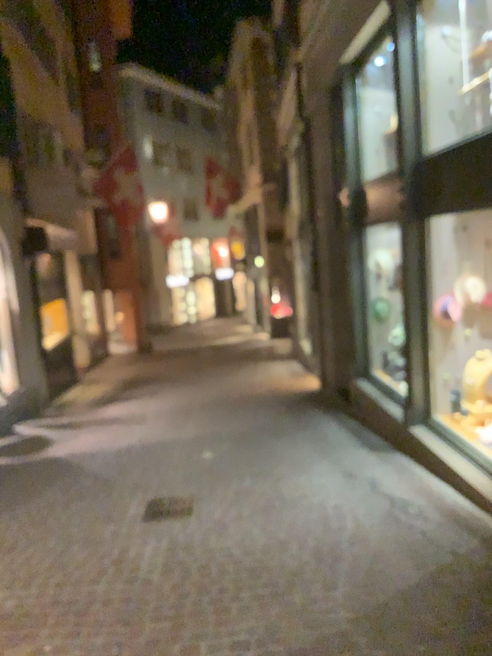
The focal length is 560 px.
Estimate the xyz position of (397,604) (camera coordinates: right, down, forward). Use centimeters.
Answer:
(73, 137, 270)

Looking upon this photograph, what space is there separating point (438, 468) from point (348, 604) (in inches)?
78.7

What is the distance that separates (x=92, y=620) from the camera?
2840 mm

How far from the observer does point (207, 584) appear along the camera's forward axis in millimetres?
3070

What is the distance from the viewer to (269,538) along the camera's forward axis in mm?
3551

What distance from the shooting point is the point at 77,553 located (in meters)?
3.59

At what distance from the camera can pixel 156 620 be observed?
2.79m

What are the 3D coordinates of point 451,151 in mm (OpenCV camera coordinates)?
(1489, -1226, 4062)

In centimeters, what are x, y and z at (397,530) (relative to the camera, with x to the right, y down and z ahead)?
(94, 130, 348)

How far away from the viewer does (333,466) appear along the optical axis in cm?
486

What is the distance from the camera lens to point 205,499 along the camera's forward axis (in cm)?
434

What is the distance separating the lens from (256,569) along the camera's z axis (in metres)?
3.18

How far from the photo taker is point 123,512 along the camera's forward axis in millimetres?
4219

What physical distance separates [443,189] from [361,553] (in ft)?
8.62
